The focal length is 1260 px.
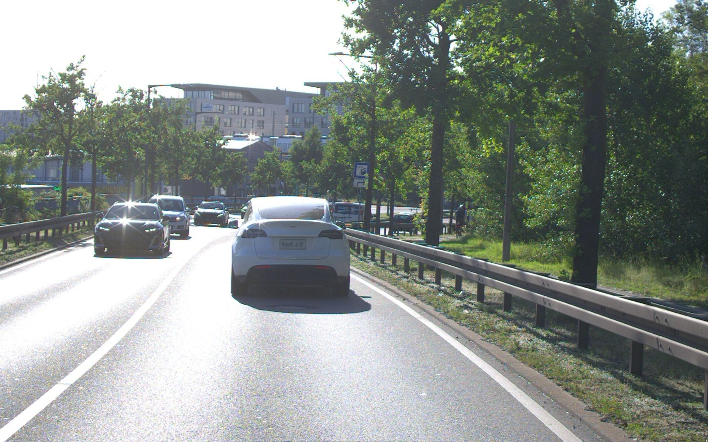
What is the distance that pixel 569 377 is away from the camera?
34.7 ft

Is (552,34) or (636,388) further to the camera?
(552,34)

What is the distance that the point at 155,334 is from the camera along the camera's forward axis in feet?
47.2

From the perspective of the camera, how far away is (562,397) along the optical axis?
971 cm

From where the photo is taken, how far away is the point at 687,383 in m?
10.7

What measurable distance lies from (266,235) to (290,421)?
10382mm

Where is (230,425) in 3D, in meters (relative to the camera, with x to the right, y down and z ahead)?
(-0.83, 1.42, 8.64)

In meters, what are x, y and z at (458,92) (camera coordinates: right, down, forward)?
(2.23, -2.58, 26.38)

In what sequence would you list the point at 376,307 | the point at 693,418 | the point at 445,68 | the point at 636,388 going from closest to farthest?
1. the point at 693,418
2. the point at 636,388
3. the point at 376,307
4. the point at 445,68

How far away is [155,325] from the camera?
1528 centimetres

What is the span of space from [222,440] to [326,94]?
102 feet

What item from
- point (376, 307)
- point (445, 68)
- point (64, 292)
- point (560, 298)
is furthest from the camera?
point (445, 68)

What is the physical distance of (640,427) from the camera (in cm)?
831

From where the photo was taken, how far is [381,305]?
61.3 feet

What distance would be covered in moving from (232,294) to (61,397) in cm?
1042

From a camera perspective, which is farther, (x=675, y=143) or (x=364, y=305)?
(x=675, y=143)

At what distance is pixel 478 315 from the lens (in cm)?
1623

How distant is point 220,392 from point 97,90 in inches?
1672

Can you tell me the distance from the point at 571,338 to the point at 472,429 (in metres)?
5.60

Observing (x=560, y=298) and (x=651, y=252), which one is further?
(x=651, y=252)

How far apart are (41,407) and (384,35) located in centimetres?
1963

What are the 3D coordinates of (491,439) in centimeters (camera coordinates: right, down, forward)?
(90, 143, 814)

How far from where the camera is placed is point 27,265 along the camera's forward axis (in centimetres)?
2729
